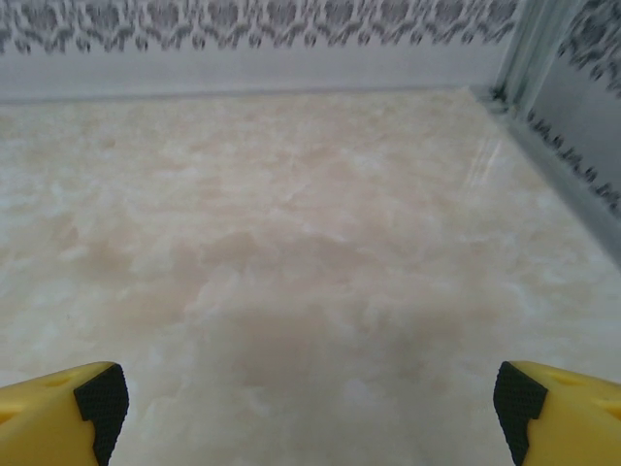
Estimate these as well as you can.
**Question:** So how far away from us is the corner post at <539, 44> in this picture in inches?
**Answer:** 16.5 inches

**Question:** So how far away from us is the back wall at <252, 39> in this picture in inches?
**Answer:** 16.2 inches

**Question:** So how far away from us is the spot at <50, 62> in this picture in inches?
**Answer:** 15.9 inches

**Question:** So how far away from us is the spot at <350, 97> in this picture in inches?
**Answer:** 16.1 inches

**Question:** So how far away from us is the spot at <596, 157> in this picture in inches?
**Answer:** 14.5 inches

